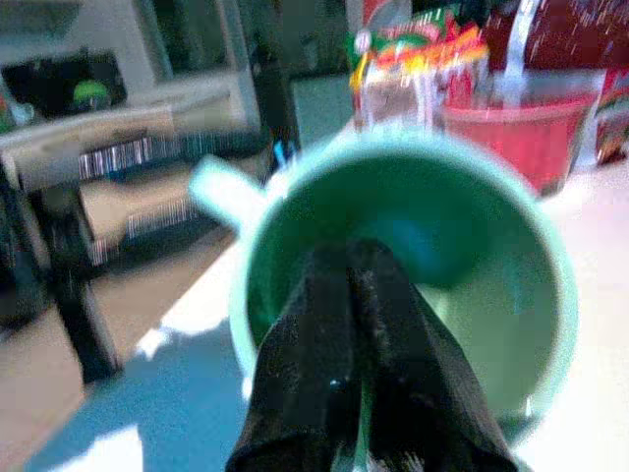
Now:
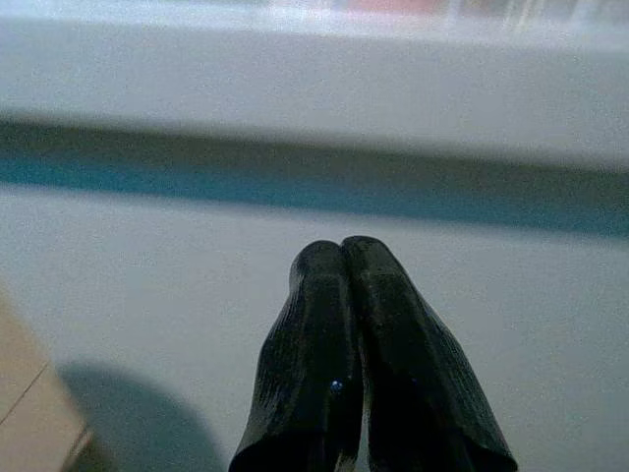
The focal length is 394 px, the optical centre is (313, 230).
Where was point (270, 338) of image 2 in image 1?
on the gripper
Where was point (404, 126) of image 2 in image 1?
out of view
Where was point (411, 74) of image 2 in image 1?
out of view
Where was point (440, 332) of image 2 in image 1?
on the gripper
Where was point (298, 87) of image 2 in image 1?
out of view
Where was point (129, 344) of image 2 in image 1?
out of view
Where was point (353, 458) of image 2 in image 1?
on the gripper
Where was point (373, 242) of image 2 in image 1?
on the gripper
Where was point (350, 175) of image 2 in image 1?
out of view
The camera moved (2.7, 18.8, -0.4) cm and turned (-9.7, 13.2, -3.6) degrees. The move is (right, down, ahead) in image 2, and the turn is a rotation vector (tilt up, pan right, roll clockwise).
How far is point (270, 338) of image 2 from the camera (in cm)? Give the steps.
Match in image 1: it moves with the camera, so can't triangulate
Estimated depth ≈ 7.0 cm
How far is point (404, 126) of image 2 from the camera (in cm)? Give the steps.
Match in image 1: out of view, so can't triangulate
Estimated depth ≈ 12.5 cm
